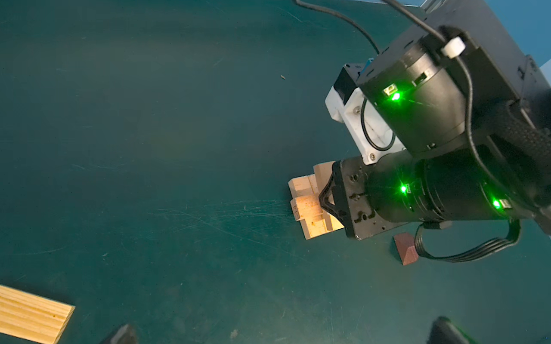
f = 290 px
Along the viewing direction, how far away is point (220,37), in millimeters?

434 millimeters

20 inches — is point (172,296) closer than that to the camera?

yes

